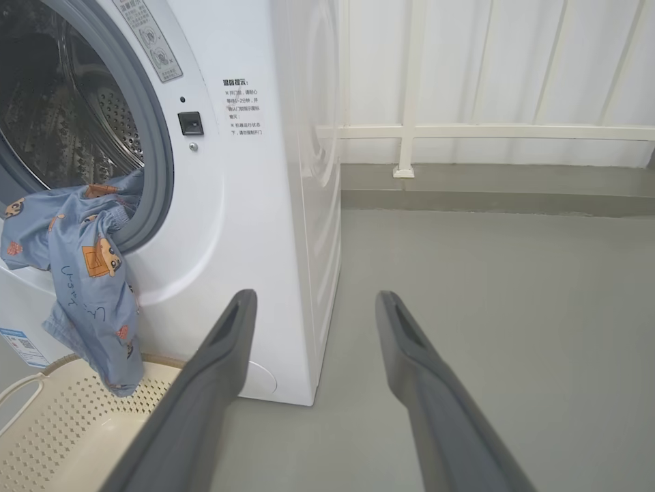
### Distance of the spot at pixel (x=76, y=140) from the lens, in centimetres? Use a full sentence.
In camera coordinates, the spot at pixel (x=76, y=140) has a depth of 66.4cm.

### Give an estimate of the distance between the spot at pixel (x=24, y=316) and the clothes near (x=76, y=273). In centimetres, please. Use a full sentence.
The estimated distance from the clothes near (x=76, y=273) to the spot at pixel (x=24, y=316) is 24.8cm.

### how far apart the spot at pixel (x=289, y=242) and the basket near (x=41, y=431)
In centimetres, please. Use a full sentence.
The spot at pixel (x=289, y=242) and the basket near (x=41, y=431) are 48.2cm apart.

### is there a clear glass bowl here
No.

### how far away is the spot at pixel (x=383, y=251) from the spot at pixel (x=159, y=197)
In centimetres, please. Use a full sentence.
In the real scene, the spot at pixel (x=159, y=197) and the spot at pixel (x=383, y=251) are separated by 64.9cm, point to point.

